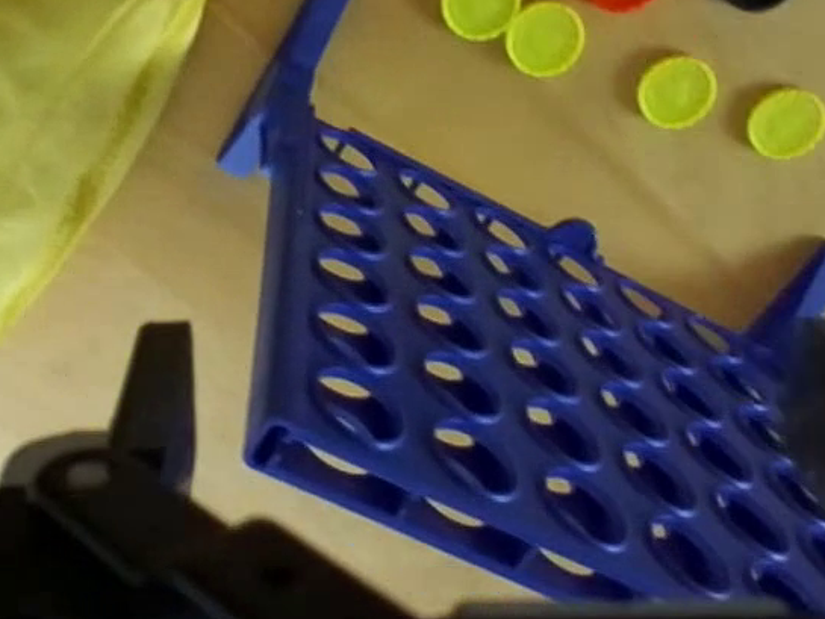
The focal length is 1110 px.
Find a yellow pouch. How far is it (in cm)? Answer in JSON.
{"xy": [62, 52], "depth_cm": 43.7}
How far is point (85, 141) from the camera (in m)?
0.456
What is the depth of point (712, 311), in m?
0.527
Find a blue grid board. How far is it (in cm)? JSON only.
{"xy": [506, 403], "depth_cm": 32.2}
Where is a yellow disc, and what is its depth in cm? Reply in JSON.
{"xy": [675, 85], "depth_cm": 47.2}
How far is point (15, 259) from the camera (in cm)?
47.3
